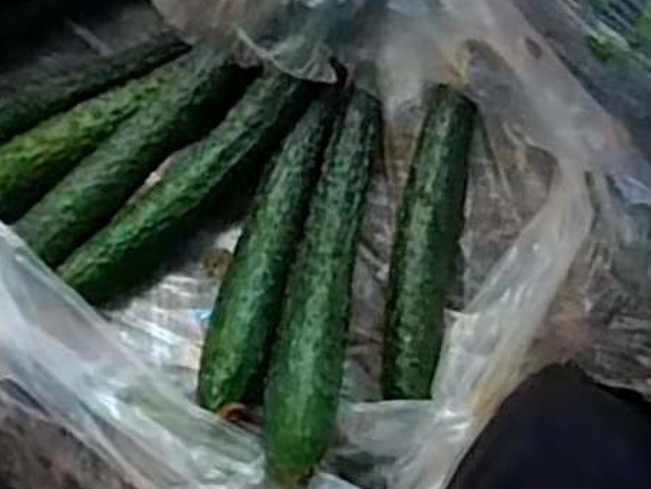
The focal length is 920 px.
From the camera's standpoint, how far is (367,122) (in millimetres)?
618

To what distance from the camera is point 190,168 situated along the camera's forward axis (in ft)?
1.902

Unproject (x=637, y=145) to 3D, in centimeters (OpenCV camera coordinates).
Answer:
(20.8, -6.5, 59.7)

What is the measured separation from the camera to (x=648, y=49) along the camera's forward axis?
0.549 meters

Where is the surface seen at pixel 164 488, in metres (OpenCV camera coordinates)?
(-0.078, 0.122, 0.464)

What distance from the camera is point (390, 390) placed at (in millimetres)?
551

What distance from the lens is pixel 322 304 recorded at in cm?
52.4

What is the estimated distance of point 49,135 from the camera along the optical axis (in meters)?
0.597

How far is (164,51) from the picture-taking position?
645 millimetres

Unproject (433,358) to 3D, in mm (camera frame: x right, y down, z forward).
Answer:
(67, 70, 552)

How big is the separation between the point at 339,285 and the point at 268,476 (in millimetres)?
123

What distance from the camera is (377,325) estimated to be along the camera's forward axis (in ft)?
1.913

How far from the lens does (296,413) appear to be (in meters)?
0.472

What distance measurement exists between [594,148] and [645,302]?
11.1 centimetres
